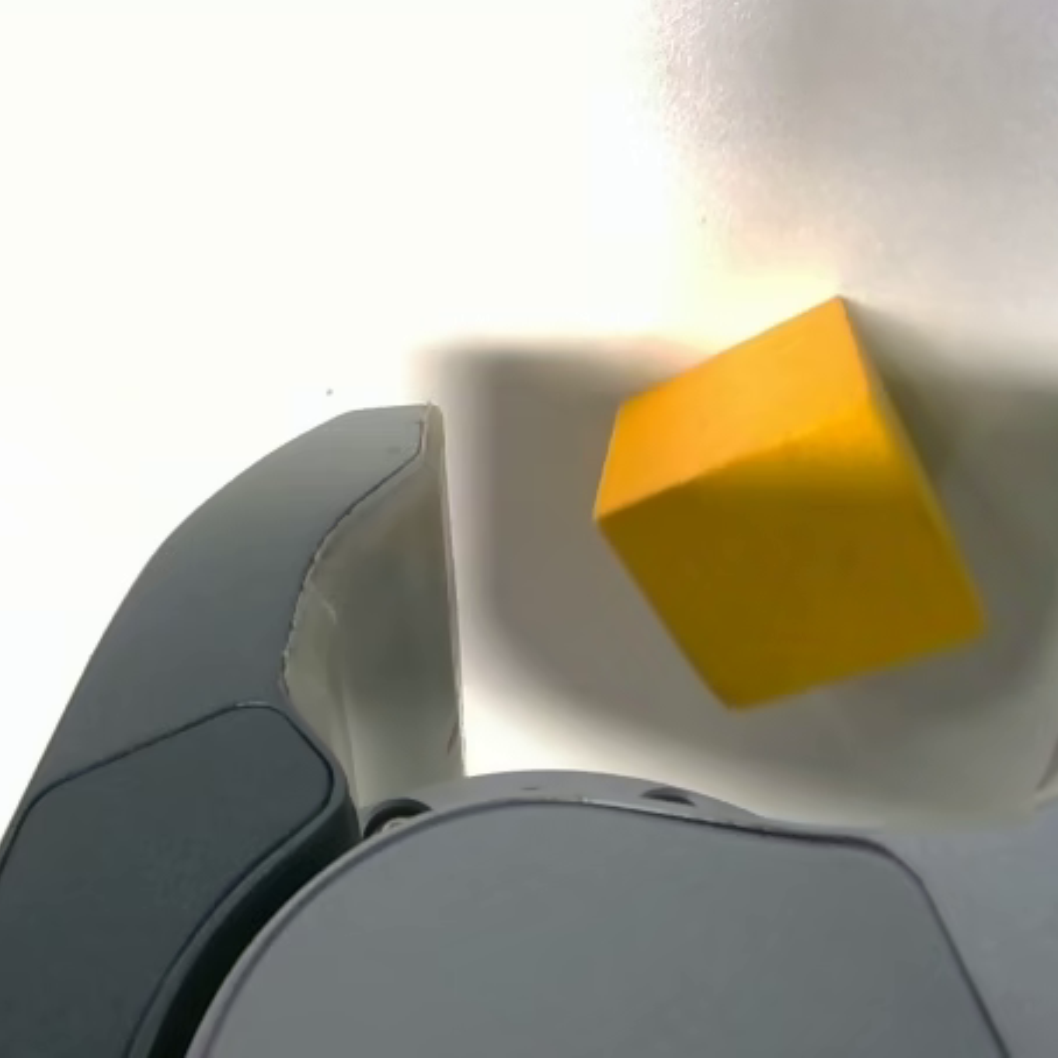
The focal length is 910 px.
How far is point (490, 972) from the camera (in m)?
0.054
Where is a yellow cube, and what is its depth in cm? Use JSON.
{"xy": [767, 509], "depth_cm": 12.7}
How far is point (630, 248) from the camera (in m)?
0.149
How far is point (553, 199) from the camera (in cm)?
14.8
